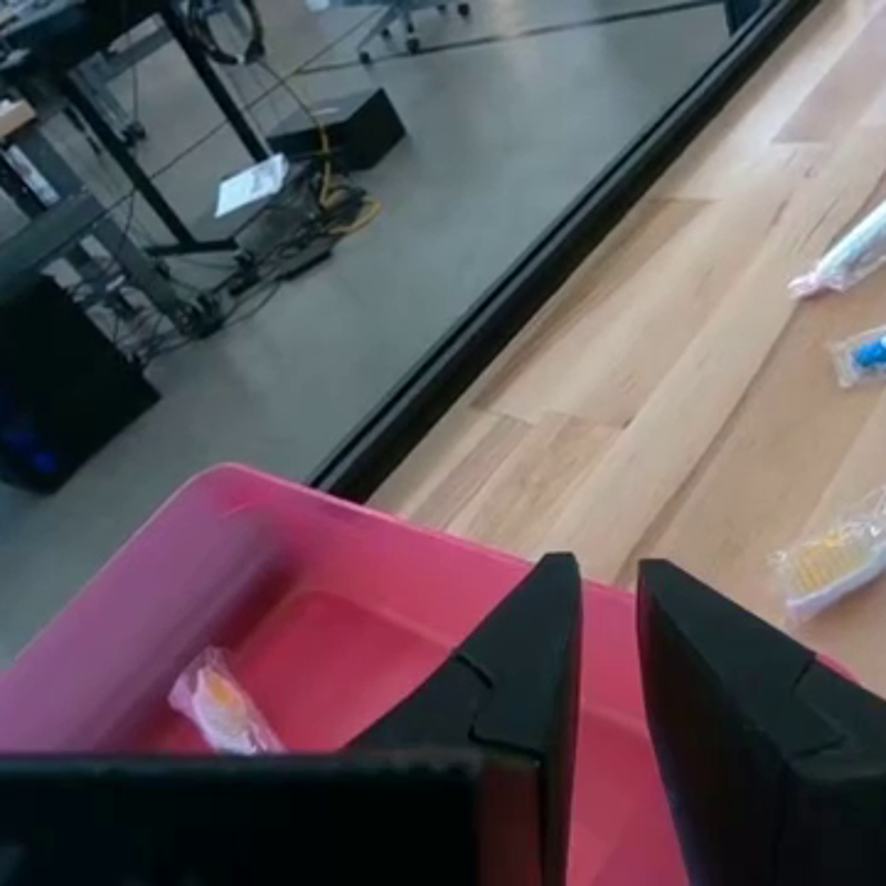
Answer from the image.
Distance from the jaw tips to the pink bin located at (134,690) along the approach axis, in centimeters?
14.0
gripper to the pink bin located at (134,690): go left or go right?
left
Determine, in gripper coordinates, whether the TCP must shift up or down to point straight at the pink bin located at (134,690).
down
